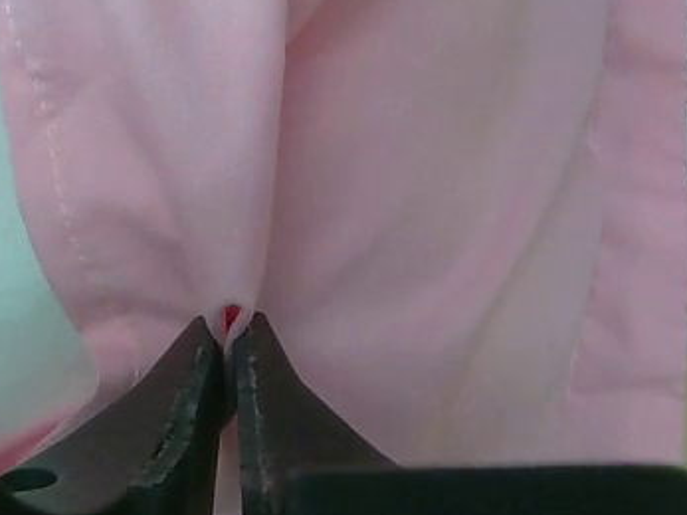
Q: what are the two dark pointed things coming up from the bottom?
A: Gripper fingers.
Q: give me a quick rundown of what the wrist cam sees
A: A dark two-fingered gripper at the bottom is pinching a fold of light pink fabric. The fabric fills most of the view, with creases and a line of stitching on the left. A pale mint-green area shows at the left edge.
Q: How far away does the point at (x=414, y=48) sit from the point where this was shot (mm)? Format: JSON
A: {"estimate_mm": 187}
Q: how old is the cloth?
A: Can't tell from the photo.
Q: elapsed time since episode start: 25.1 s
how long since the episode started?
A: 25.1 s
